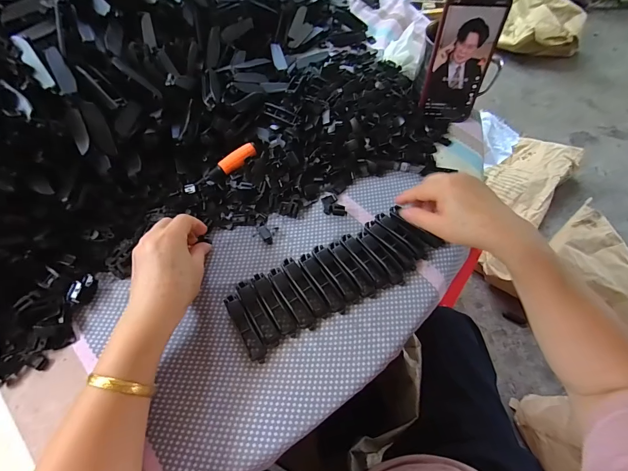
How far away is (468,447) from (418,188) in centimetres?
42.8

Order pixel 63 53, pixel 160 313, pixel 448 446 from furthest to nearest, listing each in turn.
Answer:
pixel 448 446
pixel 63 53
pixel 160 313

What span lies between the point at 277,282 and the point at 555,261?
26.7 cm

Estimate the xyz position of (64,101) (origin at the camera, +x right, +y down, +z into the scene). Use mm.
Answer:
(-283, -152, 378)

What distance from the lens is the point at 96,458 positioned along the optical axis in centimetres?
23.8

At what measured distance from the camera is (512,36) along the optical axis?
1940 millimetres

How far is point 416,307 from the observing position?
0.346 meters

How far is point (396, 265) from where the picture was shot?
0.359m

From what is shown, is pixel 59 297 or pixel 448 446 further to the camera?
pixel 448 446

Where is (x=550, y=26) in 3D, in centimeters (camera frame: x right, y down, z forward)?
(133.6, -118.0, 178.3)

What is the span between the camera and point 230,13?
0.509m

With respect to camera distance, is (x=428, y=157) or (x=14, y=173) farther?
(x=428, y=157)

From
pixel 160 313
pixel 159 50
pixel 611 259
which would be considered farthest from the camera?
pixel 611 259

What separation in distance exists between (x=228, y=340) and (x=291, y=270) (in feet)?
0.318

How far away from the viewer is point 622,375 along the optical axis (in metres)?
0.283

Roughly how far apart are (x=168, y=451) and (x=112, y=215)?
0.875ft

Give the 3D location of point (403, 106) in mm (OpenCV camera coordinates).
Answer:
(126, -180, 447)

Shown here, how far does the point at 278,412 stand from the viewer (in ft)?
0.989

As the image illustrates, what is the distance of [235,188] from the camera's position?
1.333ft

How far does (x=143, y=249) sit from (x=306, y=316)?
0.174 meters

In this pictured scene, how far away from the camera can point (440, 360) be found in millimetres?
556

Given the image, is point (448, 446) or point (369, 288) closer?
point (369, 288)

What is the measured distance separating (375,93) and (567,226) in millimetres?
1054
